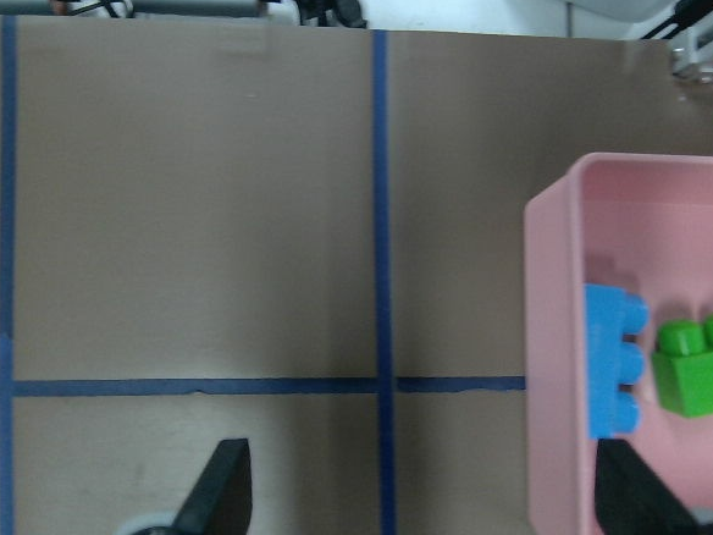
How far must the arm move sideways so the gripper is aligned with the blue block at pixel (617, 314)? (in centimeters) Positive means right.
13.2
